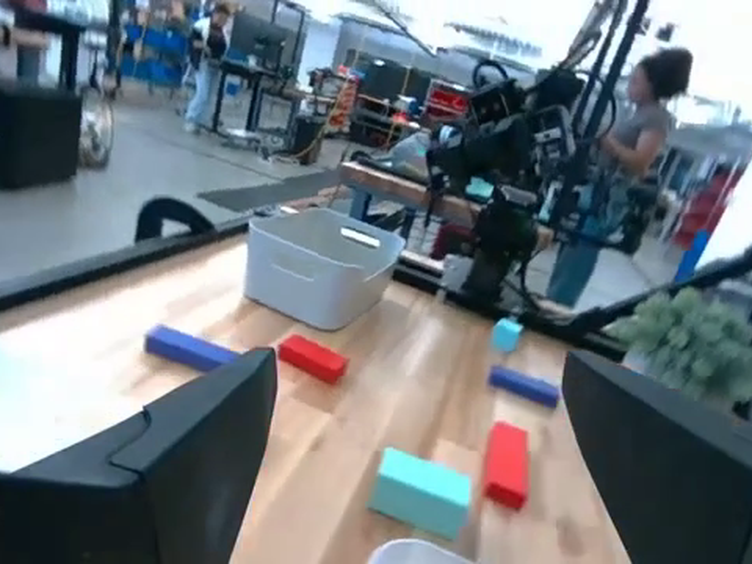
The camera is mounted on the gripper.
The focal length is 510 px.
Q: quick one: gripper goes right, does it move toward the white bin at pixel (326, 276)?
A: nope
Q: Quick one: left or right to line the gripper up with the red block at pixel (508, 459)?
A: right
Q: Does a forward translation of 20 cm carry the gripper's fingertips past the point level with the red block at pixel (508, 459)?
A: nope
